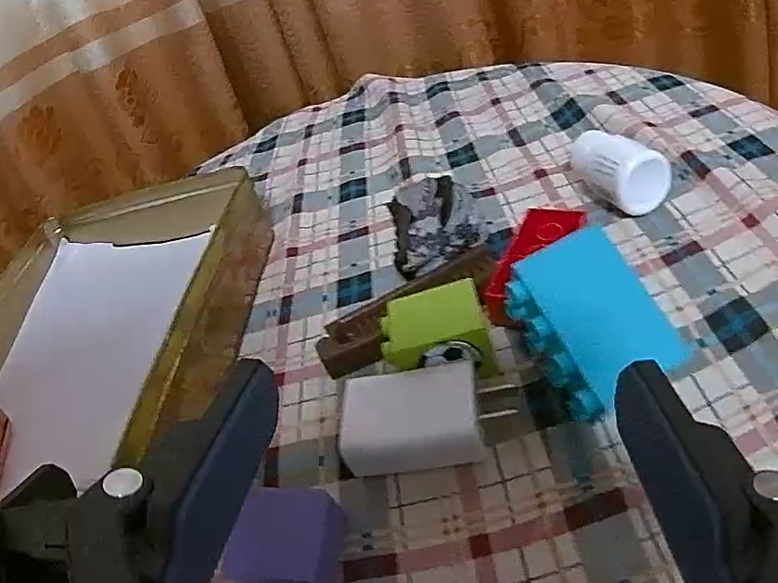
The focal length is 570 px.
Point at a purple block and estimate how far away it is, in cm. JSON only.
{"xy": [286, 542], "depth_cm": 17.0}
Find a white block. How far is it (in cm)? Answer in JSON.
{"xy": [399, 421], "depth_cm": 20.1}
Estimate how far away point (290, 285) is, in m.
0.326
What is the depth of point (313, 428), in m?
0.235
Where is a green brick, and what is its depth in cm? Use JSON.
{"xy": [435, 316], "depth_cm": 23.0}
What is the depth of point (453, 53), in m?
0.647
